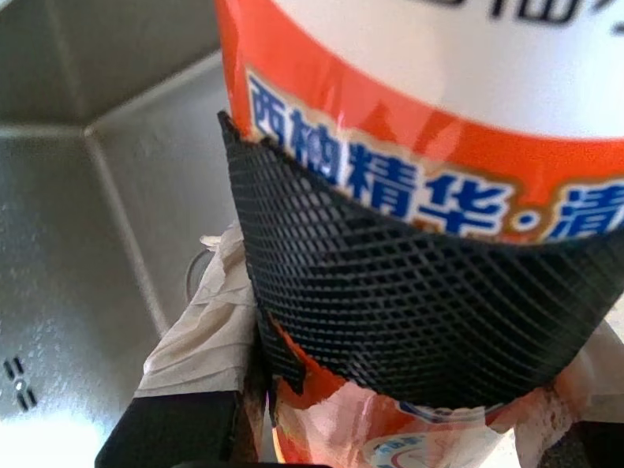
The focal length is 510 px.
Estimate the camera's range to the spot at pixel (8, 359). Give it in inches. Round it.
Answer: Its depth is about 19 inches.
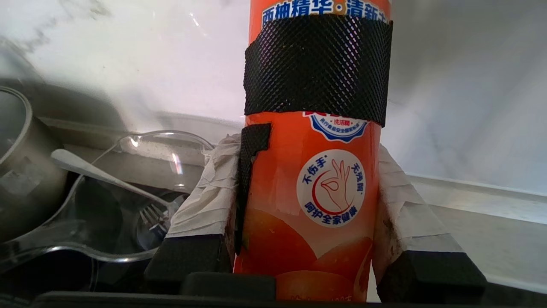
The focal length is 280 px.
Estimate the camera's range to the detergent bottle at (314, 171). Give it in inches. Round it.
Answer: Its depth is about 4 inches.
